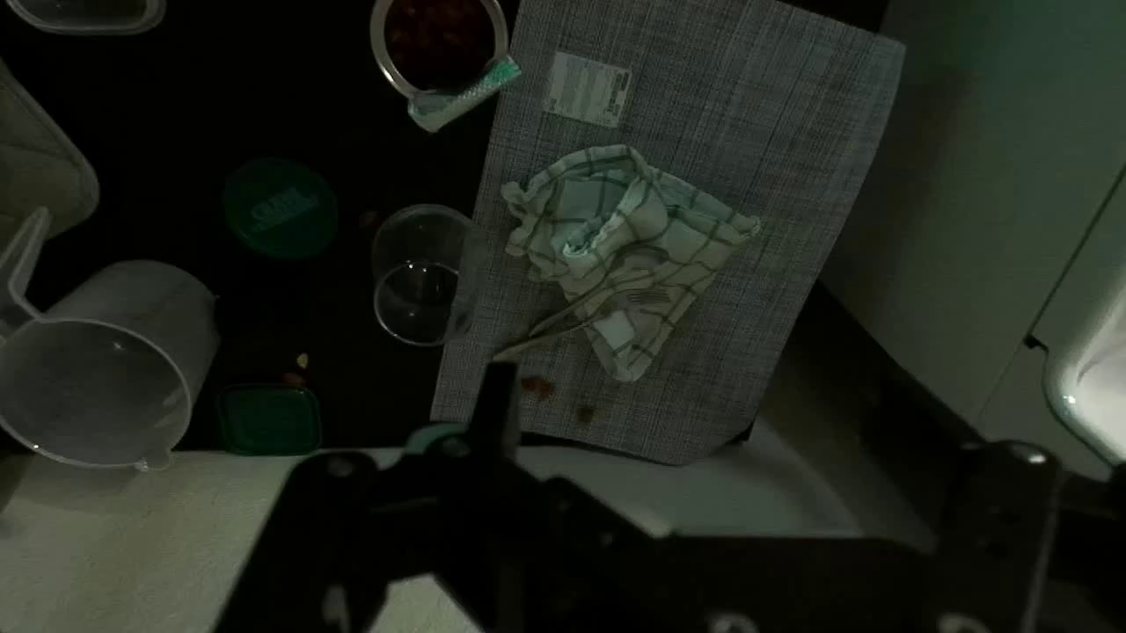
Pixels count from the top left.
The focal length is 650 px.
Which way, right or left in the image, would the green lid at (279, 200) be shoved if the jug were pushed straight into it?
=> Right.
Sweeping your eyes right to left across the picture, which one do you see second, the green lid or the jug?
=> The jug.
